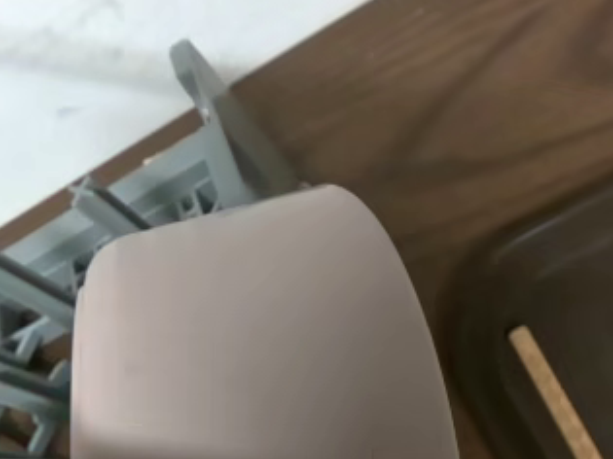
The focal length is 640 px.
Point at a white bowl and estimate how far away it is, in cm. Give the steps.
Position in the image: (250, 401)
Opposite edges: (73, 435), (450, 416)
Apparent span = sqrt((450 - 73)^2 + (435 - 416)^2) = 377 px
True span ≈ 5.1 cm
Depth = focal length * true span / apparent span = 640 * 5.1 / 377 = 8.7 cm
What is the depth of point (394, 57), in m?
0.314
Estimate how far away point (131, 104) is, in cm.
34.3
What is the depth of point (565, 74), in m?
0.274
